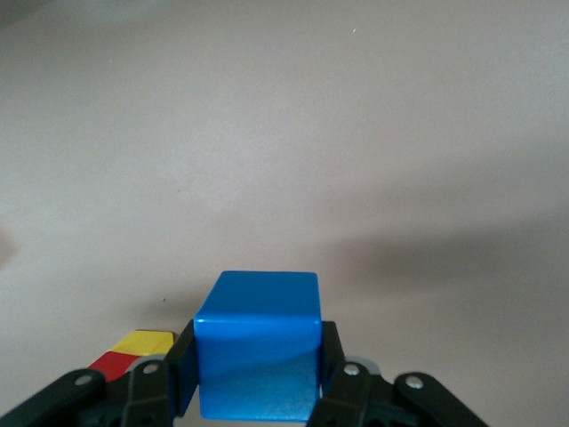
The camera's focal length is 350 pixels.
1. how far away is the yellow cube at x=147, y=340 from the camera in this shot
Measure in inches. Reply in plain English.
14.3 inches from the camera.
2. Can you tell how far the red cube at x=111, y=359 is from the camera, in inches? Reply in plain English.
It's about 12.9 inches away.
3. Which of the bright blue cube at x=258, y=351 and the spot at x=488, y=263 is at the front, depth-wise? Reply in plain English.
The closer one is the bright blue cube at x=258, y=351.
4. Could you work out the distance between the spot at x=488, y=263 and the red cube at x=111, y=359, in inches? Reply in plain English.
approx 14.4 inches
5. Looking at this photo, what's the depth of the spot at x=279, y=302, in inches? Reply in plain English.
5.8 inches.
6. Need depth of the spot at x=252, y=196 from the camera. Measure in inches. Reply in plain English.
About 13.4 inches.
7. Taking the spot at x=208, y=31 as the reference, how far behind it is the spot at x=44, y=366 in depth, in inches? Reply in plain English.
Just about 3.6 inches.
